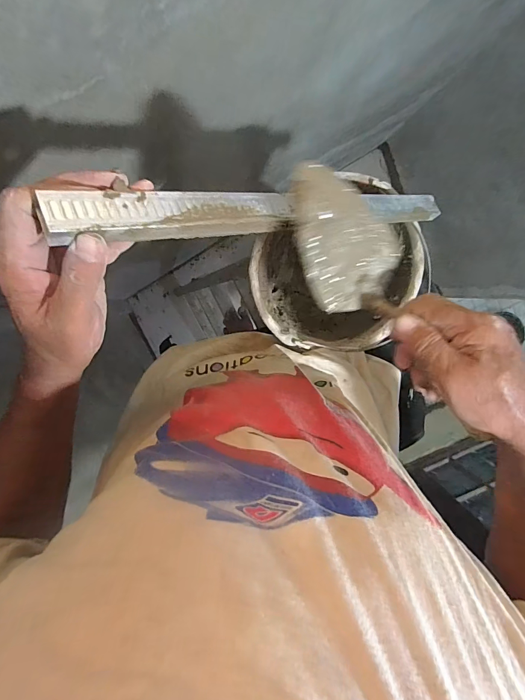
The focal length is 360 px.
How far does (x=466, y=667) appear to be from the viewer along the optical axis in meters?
0.169

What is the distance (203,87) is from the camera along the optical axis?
571 millimetres

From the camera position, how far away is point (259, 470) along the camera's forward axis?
25.1 cm

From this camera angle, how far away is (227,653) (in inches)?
6.09

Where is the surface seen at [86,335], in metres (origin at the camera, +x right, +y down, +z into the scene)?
(-0.130, -0.010, 0.268)

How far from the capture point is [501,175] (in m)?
1.585

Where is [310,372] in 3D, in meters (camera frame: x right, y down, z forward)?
(0.065, 0.031, 0.494)

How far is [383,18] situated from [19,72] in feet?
2.188

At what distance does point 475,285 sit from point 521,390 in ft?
6.578

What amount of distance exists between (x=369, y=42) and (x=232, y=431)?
0.865m

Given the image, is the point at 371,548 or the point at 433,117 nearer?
the point at 371,548

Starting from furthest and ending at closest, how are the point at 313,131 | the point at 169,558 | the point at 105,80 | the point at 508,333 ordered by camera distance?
the point at 313,131
the point at 105,80
the point at 508,333
the point at 169,558

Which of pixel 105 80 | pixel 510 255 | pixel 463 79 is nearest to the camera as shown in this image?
pixel 105 80

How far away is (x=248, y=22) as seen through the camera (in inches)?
18.70

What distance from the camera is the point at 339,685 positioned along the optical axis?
0.150 metres

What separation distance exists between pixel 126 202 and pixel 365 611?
0.288 metres

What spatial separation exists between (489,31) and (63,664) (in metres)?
1.857

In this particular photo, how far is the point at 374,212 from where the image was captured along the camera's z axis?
0.442 metres

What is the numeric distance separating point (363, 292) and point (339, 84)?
0.796 metres

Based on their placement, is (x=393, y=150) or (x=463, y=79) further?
(x=393, y=150)

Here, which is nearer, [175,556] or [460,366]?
[175,556]

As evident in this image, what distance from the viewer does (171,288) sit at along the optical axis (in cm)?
230.6

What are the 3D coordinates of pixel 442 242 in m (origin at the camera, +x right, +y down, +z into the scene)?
(1.013, -0.606, 2.042)
